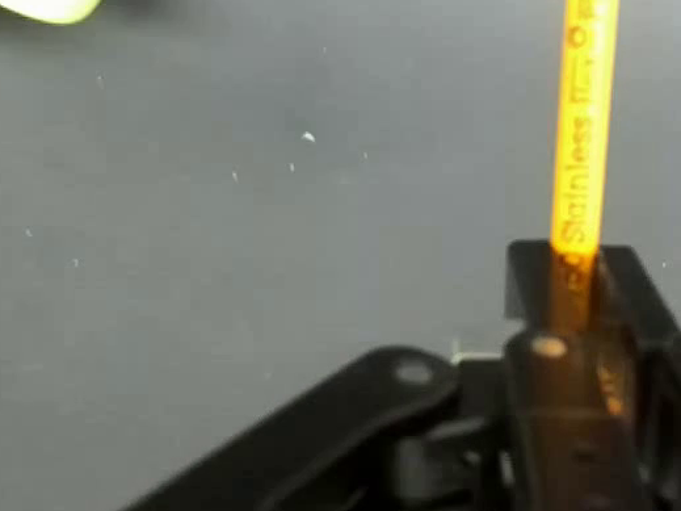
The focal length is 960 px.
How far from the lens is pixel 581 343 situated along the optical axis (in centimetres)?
13.0

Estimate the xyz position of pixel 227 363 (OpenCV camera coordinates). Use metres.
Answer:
(-0.041, 0.039, 0.359)

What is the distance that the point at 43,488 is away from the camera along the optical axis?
374 mm

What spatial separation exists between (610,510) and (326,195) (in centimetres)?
25.3

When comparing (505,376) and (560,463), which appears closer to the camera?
(560,463)

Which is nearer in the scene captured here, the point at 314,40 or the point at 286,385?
the point at 314,40

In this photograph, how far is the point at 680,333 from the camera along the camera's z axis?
131 millimetres

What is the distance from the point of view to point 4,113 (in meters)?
0.318

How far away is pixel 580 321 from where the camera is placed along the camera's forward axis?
0.150m

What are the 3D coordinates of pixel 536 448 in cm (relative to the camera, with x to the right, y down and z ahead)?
(2.0, 2.0, 9.9)

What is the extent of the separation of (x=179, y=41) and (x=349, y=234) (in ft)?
0.289

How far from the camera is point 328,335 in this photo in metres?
0.357

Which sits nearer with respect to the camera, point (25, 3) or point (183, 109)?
point (25, 3)

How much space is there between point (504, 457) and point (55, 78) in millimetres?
237

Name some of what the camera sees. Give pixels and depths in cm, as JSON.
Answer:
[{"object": "Allen wrench", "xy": [595, 24], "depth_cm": 14.3}]

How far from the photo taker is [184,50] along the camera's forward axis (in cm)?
31.4

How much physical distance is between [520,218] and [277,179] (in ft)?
0.289

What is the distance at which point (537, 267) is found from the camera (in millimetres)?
156
